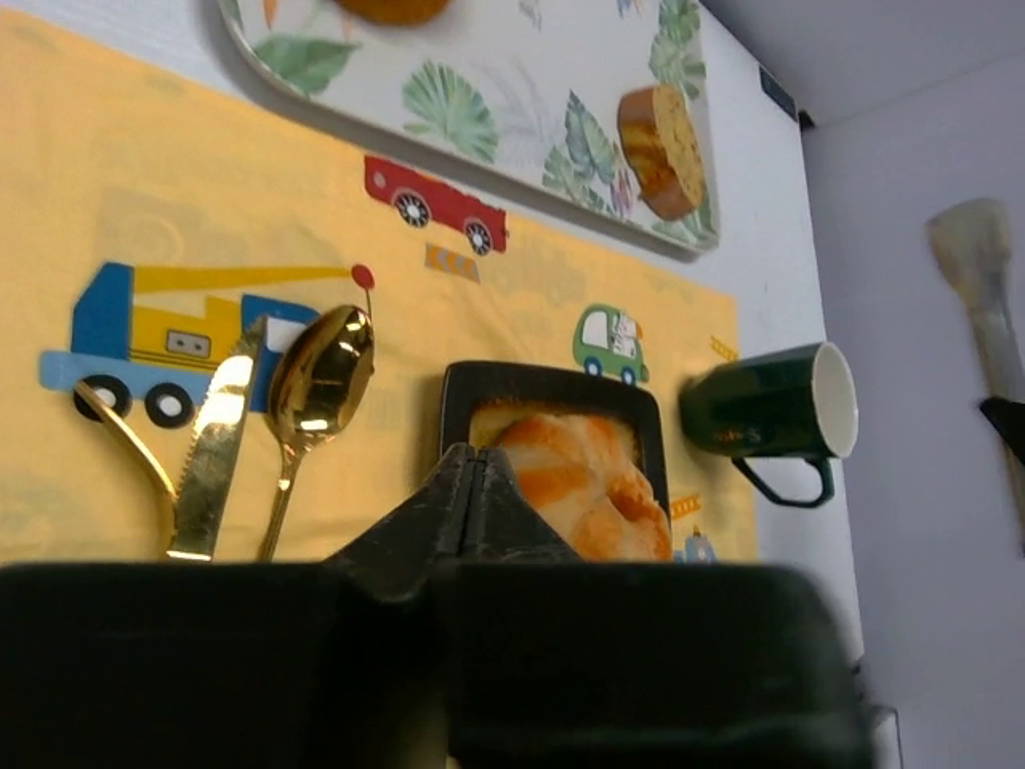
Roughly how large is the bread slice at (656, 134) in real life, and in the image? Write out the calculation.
True span ≈ 10.5 cm
Endpoints: (645, 88), (678, 218)
Span in the image = √((678 - 645)² + (218 - 88)²) = 134 px
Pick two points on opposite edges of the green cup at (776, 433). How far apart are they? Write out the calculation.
True span ≈ 11.4 cm
Endpoints: (703, 449), (856, 416)
Span in the image = √((856 - 703)² + (449 - 416)²) = 157 px
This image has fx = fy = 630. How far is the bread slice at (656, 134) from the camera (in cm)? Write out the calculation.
Depth = focal length × true span / span in the image = 630 × 10.5 / 134 = 49.4 cm
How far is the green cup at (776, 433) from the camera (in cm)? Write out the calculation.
Depth = focal length × true span / span in the image = 630 × 11.4 / 157 = 45.7 cm
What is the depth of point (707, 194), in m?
0.572
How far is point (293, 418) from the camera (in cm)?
26.5
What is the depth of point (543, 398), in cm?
36.6
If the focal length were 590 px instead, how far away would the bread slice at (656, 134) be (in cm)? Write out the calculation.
Depth = focal length × true span / span in the image = 590 × 10.5 / 134 = 46.2 cm
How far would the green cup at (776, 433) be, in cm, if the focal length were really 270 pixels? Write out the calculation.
Depth = focal length × true span / span in the image = 270 × 11.4 / 157 = 19.6 cm
